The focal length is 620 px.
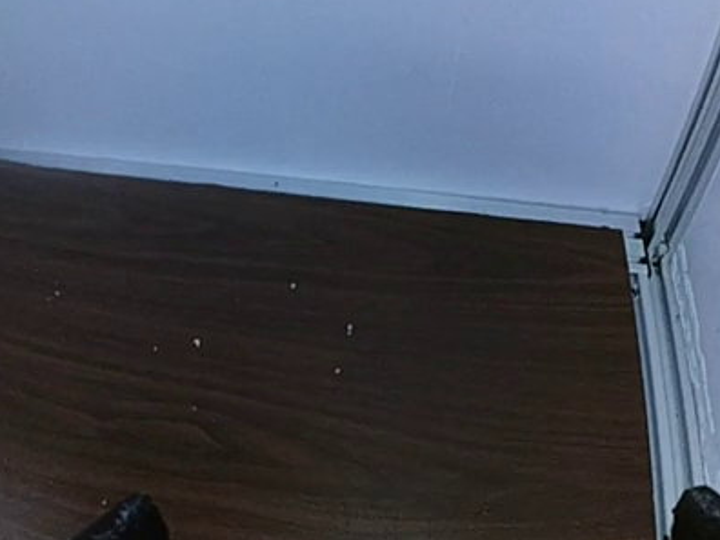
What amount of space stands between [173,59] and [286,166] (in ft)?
0.473

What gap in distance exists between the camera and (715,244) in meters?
0.426

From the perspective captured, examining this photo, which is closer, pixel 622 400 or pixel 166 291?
pixel 622 400

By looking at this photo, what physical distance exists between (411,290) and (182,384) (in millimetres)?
185

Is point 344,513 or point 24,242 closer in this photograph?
point 344,513

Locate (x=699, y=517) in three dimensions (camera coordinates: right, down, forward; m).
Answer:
(0.053, 0.041, 0.084)

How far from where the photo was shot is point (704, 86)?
411mm

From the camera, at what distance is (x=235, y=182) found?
0.555 meters

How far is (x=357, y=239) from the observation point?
50.4cm

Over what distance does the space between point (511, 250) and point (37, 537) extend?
0.417 meters

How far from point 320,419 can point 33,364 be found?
22.7 centimetres

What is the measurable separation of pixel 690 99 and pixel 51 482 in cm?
55.3

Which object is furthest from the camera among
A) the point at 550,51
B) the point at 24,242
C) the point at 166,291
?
the point at 24,242

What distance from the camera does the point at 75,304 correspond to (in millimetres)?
465

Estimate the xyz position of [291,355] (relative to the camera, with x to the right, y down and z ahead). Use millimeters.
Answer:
(-49, 61, 437)

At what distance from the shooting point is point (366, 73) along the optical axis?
0.471 m

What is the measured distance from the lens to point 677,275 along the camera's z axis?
0.480 meters

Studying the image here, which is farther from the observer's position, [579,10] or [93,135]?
[93,135]

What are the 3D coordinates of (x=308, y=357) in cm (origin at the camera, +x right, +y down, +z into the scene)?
(-3.7, 6.2, 43.6)

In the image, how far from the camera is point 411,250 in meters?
0.496

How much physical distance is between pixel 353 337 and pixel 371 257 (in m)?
0.076

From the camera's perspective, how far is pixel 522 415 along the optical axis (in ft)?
1.319

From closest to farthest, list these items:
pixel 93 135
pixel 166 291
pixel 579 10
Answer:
pixel 579 10 < pixel 166 291 < pixel 93 135
